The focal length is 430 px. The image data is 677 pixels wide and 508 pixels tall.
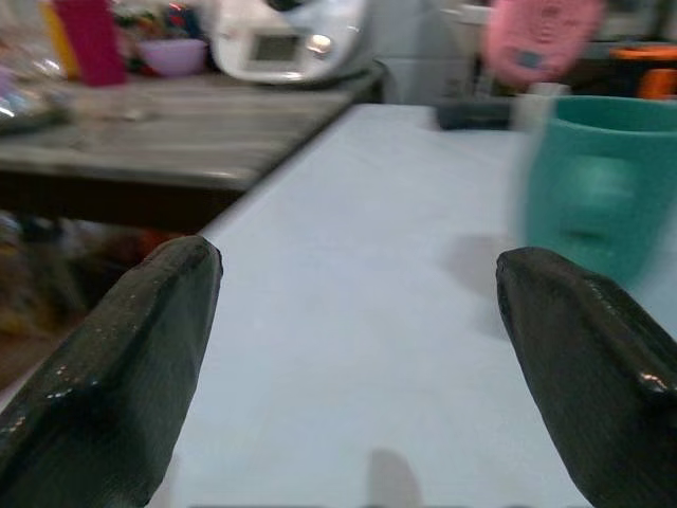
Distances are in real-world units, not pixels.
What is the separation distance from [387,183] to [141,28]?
0.878 meters

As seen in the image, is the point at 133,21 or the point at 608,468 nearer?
the point at 608,468

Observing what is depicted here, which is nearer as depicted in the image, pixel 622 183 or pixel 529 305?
pixel 529 305

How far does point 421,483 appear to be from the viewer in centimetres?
15.1

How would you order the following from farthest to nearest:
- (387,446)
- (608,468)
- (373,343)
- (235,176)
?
(235,176), (373,343), (387,446), (608,468)

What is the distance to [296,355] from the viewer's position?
0.207 metres

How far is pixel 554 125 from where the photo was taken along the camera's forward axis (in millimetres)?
194

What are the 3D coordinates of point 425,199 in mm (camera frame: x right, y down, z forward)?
(70, -39, 355)

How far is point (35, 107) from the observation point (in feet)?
2.102

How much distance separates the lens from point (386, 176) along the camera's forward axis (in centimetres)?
40.3

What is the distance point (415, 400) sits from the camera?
0.600ft

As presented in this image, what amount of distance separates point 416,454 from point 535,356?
0.314ft

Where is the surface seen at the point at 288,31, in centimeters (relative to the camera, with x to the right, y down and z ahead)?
(-9.1, -37.7, 75.4)

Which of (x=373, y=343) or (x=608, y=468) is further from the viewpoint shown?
(x=373, y=343)

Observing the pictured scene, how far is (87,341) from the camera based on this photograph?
61 millimetres

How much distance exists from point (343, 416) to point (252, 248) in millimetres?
150

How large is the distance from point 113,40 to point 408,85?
2.007 feet

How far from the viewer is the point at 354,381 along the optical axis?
192 millimetres

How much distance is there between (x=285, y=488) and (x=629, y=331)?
12.9 cm

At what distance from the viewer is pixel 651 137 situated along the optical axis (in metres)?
0.172

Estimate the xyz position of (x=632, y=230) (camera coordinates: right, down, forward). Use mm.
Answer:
(124, -7, 183)

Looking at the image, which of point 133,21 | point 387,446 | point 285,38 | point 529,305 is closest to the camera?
point 529,305

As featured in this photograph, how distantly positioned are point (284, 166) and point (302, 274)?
238 millimetres
